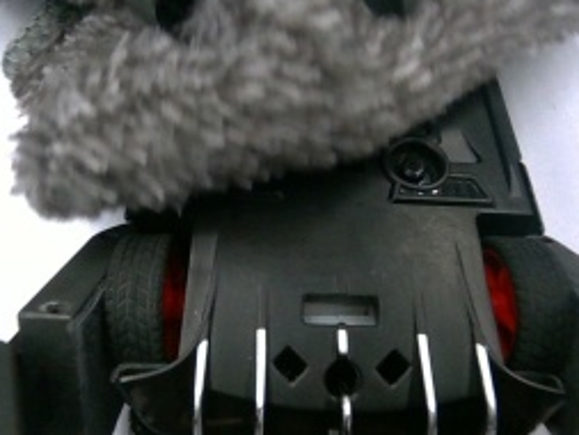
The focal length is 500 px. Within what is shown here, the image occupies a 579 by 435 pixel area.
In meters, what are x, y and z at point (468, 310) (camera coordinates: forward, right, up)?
(0.064, 0.023, -0.012)

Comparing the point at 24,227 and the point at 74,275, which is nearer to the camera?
the point at 74,275

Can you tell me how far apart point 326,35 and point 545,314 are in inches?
1.81

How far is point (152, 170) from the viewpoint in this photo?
0.065 m

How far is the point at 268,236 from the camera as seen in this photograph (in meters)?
0.069

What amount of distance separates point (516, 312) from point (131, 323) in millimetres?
52

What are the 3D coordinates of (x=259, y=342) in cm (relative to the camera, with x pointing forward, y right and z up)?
(6.0, -0.4, -1.5)

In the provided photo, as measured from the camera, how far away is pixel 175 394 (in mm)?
60

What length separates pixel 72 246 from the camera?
113mm

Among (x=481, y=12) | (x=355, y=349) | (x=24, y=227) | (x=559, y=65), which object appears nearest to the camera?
(x=355, y=349)

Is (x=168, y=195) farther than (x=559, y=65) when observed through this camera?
No

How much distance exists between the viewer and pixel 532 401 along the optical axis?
2.44 inches

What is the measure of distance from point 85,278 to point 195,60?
3.3 centimetres

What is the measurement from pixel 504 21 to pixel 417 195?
3.7cm

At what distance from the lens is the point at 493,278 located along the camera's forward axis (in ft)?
0.239

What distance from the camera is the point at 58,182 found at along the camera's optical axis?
6.5cm

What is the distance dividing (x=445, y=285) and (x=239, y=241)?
0.091ft

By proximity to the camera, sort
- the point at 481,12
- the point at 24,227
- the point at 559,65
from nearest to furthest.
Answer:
the point at 481,12
the point at 24,227
the point at 559,65

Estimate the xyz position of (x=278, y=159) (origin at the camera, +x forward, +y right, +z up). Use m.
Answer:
(0.068, -0.002, 0.008)

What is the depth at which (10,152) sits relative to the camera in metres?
0.125

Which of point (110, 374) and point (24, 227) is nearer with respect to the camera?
point (110, 374)

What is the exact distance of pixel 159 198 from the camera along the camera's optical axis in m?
0.068
